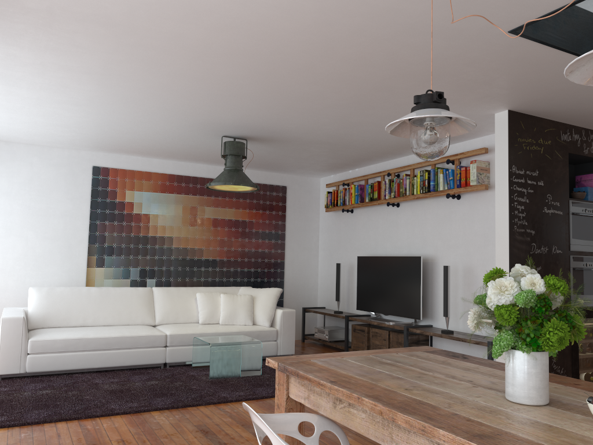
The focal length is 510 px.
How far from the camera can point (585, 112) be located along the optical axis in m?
4.40

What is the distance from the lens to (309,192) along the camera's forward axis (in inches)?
316

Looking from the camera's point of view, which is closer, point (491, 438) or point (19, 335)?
point (491, 438)

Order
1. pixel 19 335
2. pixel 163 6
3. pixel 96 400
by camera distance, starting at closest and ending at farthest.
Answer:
pixel 163 6
pixel 96 400
pixel 19 335

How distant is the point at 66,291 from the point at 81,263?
32.0 inches

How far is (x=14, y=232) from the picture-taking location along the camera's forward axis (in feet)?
19.9

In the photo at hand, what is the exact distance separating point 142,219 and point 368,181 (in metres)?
3.02

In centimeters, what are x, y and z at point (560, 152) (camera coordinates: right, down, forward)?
(240, -64, 467)

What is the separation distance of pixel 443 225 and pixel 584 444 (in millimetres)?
4553

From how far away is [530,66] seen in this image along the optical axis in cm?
343

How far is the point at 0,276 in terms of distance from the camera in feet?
19.6

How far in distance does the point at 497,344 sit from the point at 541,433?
345 mm

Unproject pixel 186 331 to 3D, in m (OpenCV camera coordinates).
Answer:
(-1.19, 1.18, 5.55)

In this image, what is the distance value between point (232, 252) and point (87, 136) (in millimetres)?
2561

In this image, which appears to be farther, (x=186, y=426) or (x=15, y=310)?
(x=15, y=310)

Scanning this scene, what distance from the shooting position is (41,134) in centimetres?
567

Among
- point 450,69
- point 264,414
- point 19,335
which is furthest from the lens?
point 19,335

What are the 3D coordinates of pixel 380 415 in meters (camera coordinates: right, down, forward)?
(0.26, 0.59, 1.58)

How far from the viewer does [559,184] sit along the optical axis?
182 inches

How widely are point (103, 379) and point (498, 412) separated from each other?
4177 millimetres

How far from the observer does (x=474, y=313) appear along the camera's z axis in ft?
5.71

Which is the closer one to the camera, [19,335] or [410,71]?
[410,71]

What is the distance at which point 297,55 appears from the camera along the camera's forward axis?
3.34 meters
